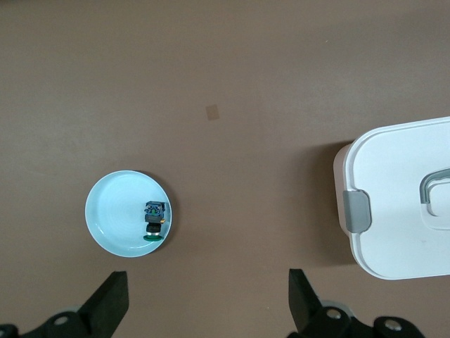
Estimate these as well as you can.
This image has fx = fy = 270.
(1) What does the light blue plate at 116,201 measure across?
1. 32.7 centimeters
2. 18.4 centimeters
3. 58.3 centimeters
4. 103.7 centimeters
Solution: 2
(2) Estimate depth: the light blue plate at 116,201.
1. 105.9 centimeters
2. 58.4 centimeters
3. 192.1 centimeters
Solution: 2
